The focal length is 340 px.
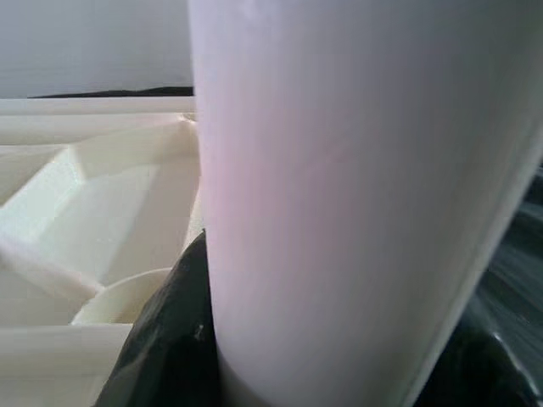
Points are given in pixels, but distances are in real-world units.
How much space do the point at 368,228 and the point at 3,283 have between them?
0.541 feet

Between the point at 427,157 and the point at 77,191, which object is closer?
the point at 427,157

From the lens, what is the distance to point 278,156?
0.154ft

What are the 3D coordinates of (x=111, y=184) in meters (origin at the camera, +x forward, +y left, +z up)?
(0.227, 0.106, 0.010)

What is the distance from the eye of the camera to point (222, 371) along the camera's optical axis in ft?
0.201

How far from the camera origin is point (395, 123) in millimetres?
42

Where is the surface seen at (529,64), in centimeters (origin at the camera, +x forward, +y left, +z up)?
(4.0, -3.0, 1.6)

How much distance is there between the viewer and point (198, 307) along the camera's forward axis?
0.197 feet

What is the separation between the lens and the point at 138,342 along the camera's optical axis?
0.057m

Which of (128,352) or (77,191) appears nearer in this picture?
(128,352)

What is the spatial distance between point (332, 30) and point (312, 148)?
0.56 inches

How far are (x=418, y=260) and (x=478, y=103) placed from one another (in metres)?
0.023

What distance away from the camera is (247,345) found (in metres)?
0.055

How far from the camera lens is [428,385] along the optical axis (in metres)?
0.061

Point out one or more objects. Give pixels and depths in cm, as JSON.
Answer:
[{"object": "leg", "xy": [356, 187], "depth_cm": 4.7}]

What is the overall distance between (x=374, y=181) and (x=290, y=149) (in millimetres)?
12

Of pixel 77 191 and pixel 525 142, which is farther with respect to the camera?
pixel 77 191

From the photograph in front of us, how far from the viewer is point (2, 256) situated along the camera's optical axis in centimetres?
16.1
